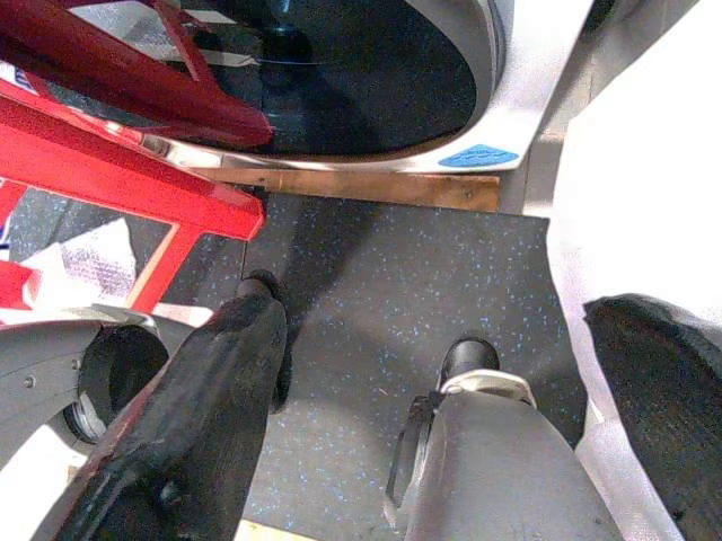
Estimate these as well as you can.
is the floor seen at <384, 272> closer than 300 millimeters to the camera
No.

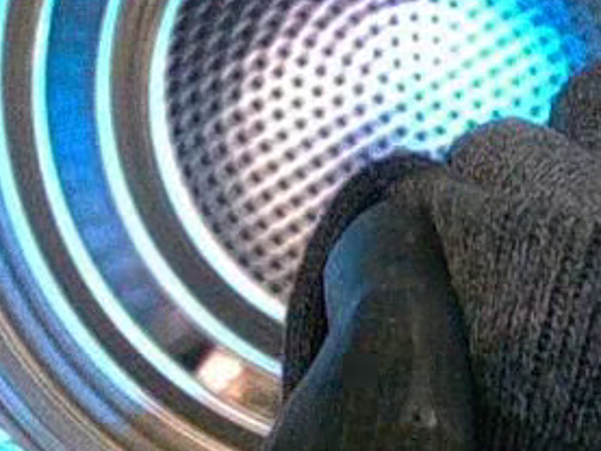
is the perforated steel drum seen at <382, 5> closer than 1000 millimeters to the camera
Yes.

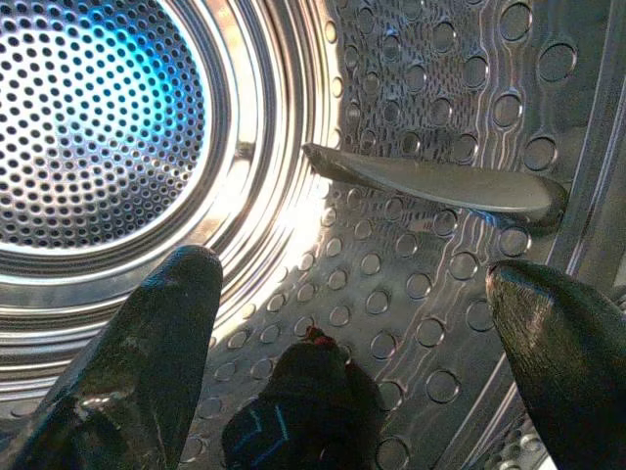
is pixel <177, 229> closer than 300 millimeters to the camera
No.

